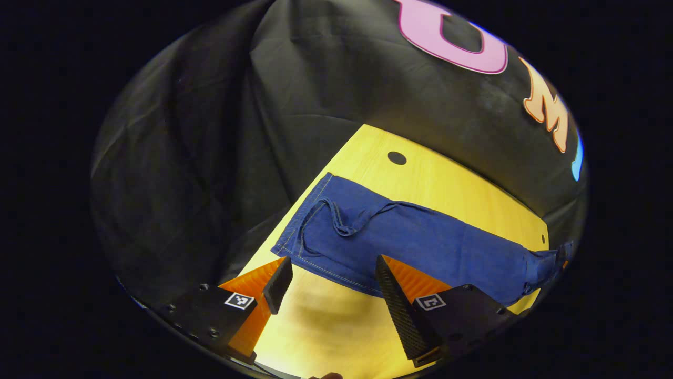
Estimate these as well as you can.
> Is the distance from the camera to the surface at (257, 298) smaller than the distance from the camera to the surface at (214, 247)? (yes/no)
Yes.
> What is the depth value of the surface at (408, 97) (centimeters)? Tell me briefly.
I'd estimate 34.1 cm.
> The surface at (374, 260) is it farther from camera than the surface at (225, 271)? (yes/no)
No.
